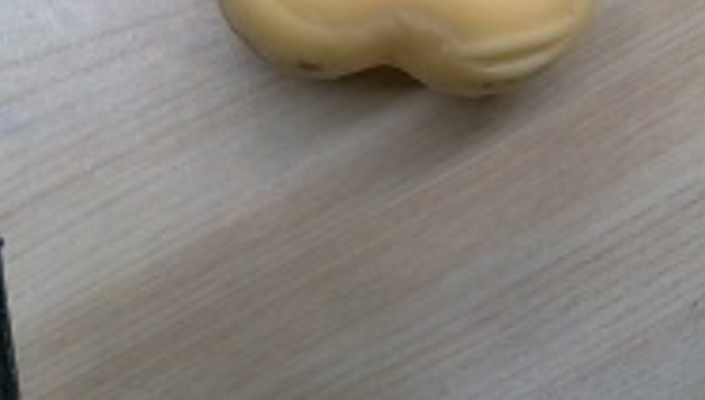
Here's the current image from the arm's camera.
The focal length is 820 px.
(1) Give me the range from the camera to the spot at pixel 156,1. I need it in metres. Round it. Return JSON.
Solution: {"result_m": 0.13}
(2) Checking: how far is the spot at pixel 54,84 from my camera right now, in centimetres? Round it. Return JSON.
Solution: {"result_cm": 13}
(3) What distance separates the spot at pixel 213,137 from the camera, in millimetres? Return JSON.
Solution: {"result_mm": 133}
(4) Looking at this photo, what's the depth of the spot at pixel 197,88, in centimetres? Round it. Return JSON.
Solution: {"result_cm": 13}
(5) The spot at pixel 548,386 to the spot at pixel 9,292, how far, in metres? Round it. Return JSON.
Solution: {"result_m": 0.09}
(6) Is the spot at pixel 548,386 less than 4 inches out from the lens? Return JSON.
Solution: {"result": false}
